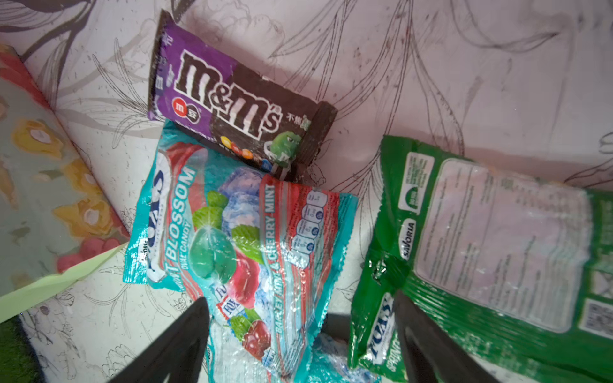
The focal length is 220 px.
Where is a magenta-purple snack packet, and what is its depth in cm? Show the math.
Position in the image: (265, 123)
Edge pixels: (151, 61), (316, 154)
Apparent size = sqrt((316 - 151)^2 + (154 - 61)^2) = 189 px
True size: about 11.7 cm
Distance = focal length * true size / apparent size = 220 * 11.7 / 189 = 13.6 cm
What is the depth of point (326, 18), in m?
0.12
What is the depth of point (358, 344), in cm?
13.6
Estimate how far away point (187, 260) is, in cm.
14.4
